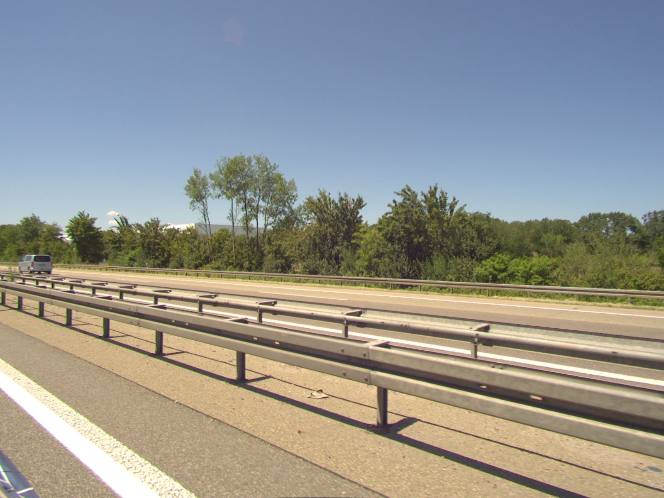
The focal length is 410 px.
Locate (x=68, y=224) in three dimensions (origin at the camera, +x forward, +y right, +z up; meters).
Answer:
(67.34, -43.69, 3.94)

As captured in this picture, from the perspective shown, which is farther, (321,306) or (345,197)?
(345,197)

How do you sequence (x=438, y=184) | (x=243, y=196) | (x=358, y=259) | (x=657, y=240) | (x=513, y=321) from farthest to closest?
(x=243, y=196)
(x=358, y=259)
(x=438, y=184)
(x=657, y=240)
(x=513, y=321)

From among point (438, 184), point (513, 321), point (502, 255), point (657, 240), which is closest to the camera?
point (513, 321)

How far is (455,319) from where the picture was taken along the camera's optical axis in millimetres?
11680

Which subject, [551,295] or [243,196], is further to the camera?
[243,196]

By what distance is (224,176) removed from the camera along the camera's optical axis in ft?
129

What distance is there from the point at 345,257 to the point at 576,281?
49.4 ft

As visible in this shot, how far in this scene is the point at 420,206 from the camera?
28246 mm

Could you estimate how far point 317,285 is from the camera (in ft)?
93.8

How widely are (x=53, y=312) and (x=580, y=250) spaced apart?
24.6 metres

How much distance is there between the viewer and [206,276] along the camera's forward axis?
136ft

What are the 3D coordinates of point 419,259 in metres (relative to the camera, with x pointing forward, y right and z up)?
(27.68, 5.81, -0.66)

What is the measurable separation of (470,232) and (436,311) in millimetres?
13349

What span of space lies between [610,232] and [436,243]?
31.1 feet

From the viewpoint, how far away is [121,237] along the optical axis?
2309 inches

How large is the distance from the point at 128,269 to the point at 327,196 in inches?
1173

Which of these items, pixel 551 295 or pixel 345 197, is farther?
pixel 345 197

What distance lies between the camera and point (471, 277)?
82.5 feet

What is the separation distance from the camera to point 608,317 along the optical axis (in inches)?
528

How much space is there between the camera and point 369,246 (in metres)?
30.6

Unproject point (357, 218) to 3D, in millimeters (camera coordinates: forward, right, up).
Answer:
(33448, 2043, 2389)

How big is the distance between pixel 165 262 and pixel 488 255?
41.1 m
